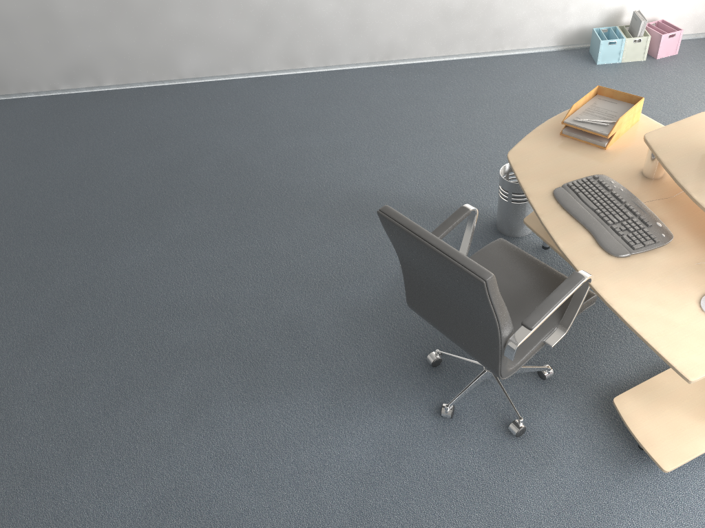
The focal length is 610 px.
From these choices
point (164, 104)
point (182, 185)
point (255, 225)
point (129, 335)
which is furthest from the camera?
point (164, 104)

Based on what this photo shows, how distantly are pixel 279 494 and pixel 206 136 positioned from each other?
9.97 ft

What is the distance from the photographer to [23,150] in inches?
190

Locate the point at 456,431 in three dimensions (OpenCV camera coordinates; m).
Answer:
(0.44, 0.71, 2.57)

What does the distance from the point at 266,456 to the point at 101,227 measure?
213 cm

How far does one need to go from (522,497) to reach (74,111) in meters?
4.76

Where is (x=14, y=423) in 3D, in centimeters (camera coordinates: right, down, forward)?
(-158, 75, 286)

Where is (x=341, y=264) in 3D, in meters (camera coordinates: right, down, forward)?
(-0.06, 0.00, 3.42)

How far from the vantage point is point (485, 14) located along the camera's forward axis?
4925 millimetres

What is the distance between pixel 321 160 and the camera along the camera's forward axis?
4239 mm

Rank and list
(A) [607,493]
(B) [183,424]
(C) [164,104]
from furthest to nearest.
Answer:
(C) [164,104] > (B) [183,424] > (A) [607,493]

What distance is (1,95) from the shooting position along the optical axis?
561 centimetres

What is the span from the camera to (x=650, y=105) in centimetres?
428

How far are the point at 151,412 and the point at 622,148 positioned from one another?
243 cm

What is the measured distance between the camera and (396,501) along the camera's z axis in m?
2.38

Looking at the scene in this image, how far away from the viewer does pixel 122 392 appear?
2.93 metres

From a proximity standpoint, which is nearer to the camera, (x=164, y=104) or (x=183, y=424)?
(x=183, y=424)

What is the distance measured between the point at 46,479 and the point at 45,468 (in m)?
0.06

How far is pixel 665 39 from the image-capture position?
4.68 meters

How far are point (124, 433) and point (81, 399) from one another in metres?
0.34

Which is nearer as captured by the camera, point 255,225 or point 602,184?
point 602,184

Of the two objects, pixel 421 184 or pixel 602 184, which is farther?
pixel 421 184

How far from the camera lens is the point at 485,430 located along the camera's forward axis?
2558 mm
